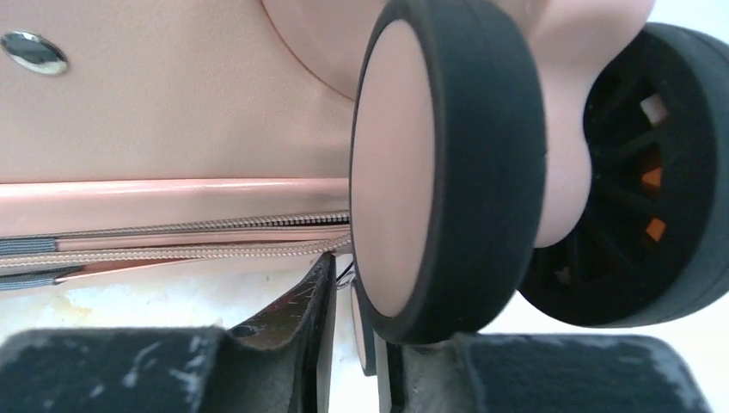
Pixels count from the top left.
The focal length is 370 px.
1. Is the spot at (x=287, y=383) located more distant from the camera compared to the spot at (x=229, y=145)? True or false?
false
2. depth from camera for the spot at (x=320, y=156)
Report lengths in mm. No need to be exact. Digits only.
131
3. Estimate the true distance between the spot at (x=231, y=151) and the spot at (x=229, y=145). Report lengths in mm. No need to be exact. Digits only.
2
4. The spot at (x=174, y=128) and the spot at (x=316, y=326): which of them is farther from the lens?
spot at (x=174, y=128)
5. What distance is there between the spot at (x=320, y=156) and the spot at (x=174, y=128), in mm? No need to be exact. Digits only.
48
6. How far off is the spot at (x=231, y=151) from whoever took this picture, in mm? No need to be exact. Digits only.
124
